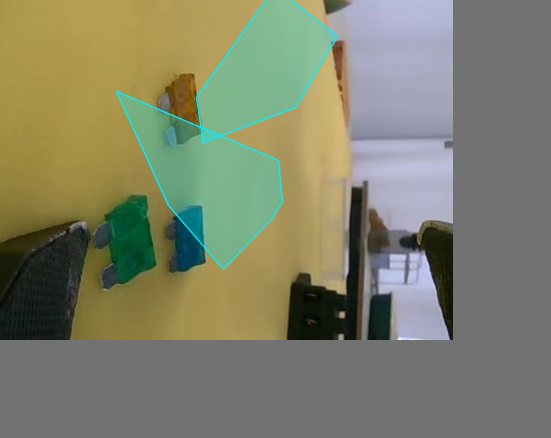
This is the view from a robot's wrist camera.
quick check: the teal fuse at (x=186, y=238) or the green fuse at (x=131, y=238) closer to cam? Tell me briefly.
The green fuse, I think.
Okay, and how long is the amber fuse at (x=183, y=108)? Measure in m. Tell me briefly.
It's about 0.02 m long.
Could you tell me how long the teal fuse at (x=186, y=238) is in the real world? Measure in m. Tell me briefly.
Looks like 0.02 m.
